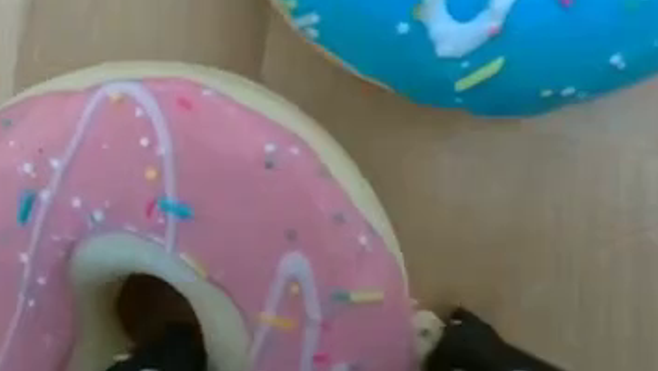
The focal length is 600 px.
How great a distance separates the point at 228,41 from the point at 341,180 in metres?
0.033

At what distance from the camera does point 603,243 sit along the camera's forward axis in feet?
0.318

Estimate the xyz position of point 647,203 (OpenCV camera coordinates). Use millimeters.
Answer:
(48, 3, 96)

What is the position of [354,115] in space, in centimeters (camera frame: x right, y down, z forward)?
(0.4, -1.1, 9.6)

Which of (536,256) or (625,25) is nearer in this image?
(625,25)

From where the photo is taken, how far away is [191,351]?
8.5 centimetres

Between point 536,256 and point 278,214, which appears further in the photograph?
point 536,256

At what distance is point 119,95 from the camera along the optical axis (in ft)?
0.248

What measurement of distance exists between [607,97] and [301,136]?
0.156 ft

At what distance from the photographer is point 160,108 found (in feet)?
0.247

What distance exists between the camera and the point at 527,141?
96mm

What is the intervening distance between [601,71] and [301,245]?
0.133ft

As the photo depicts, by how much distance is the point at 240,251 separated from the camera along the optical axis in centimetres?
7.5

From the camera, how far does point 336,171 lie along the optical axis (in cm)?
7.9

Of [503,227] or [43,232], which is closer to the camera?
[43,232]

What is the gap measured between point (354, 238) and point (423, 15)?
0.028 metres

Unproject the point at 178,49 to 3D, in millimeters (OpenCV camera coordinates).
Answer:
(-24, -22, 96)

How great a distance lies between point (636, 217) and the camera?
0.317 feet

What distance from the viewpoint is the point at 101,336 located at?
84mm

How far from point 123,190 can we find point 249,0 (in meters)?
0.039

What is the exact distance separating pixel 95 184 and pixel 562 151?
6.8cm
